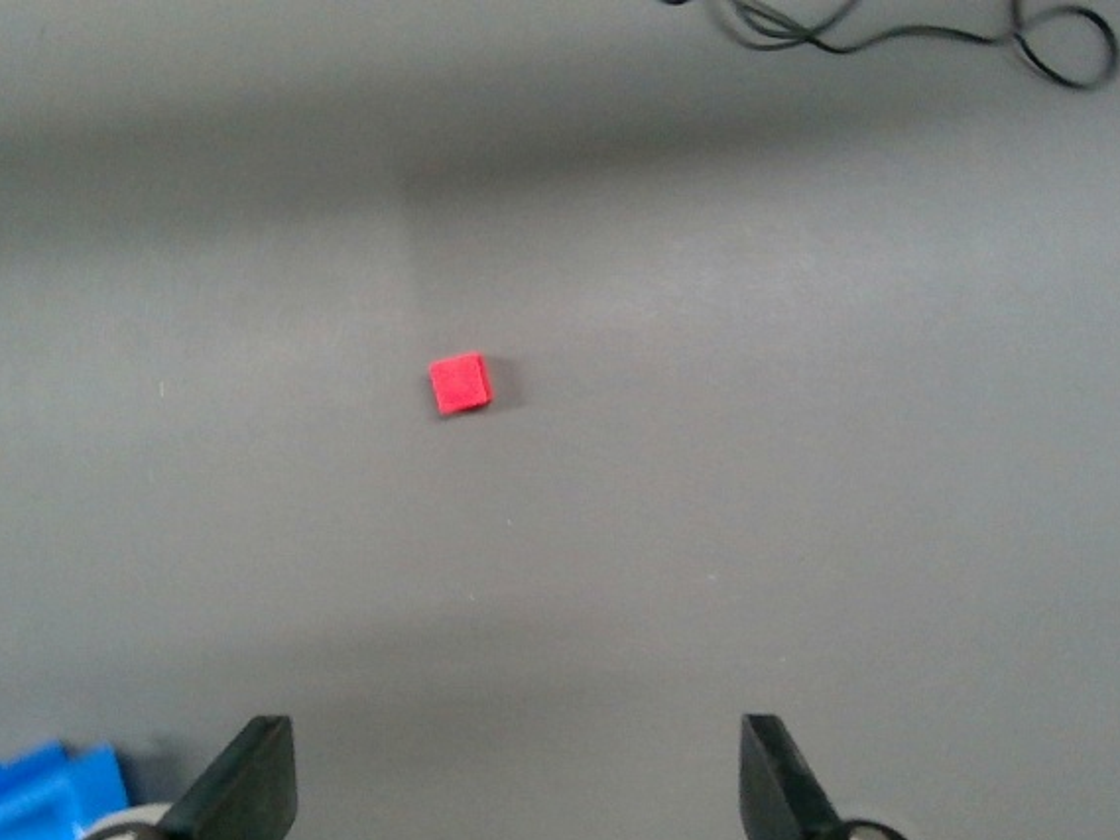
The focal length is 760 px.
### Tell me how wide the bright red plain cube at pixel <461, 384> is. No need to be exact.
4 cm.

